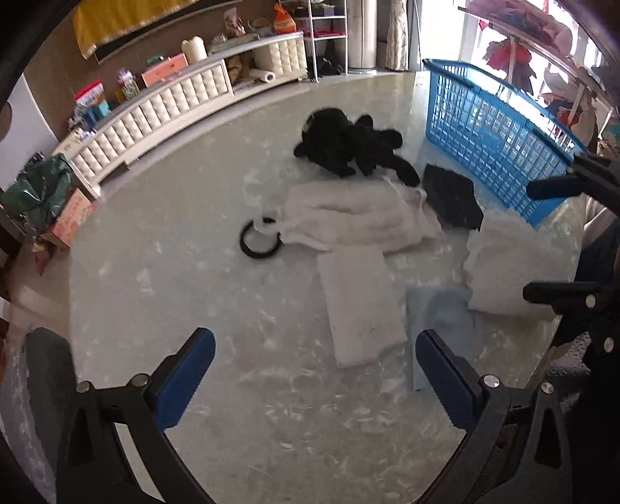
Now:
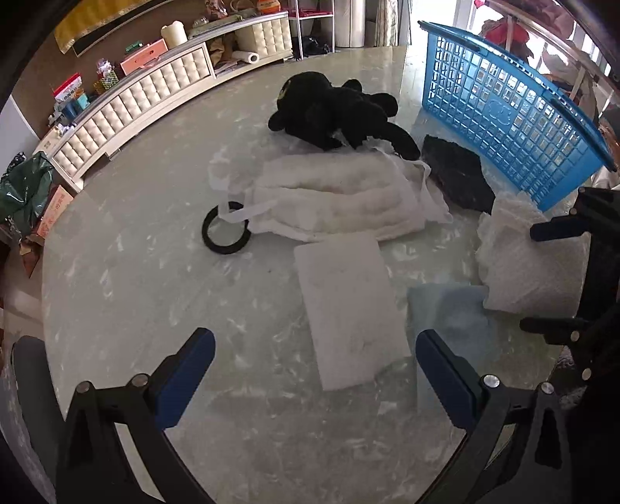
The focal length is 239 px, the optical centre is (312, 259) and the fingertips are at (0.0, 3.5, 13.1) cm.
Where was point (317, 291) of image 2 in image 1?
[335, 290]
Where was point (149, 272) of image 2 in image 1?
[188, 272]
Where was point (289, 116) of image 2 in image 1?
[312, 147]
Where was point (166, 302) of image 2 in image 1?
[205, 298]
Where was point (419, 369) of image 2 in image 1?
[417, 364]
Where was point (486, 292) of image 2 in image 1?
[471, 295]
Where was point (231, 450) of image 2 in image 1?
[255, 423]
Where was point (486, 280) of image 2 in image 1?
[471, 285]
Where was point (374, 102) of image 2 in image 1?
[382, 139]
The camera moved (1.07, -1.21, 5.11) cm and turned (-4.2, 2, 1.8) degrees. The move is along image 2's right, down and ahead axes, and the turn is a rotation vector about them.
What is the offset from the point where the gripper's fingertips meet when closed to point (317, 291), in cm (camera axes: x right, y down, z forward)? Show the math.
Same point in image 1: (335, 290)
Lens distortion: small
Corrected for the turn = (335, 290) rotated by (4.2, -2, -1.8) degrees = (327, 272)
Parallax in y = 272 - 291 = -19 px
Pixels from centre = 272 - 259 = 13 px
Depth = (focal length * move down - pixels from centre * move ahead) / parallax = (239 * (-1.21) - 13 * 5.11) / (-19) = (-289.19 - 66.43) / (-19) = -355.62 / (-19) = 18.7 cm
Right of the camera = (x - centre x) * depth / focal length = (317 - 312) * 18.7 / 239 = 0.4 cm
Down from the camera = (y - centre y) * depth / focal length = (291 - 259) * 18.7 / 239 = 2.5 cm
From the fingertips = (right, down, depth) - fingertips = (0.4, 2.5, 18.7) - (0.0, 3.5, 13.1) = (0.4, -1.0, 5.6) cm
Between the fingers? no
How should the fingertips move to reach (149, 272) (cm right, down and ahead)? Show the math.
Same point in image 1: (188, 272)
Lens distortion: too large to triangulate
Depth ~ 20.0 cm
Right of the camera ~ -16.5 cm
Down from the camera ~ 1.3 cm
From the fingertips = (right, down, depth) - fingertips = (-16.5, 1.3, 20.0) - (0.0, 3.5, 13.1) = (-16.5, -2.2, 6.9) cm
Between the fingers? no
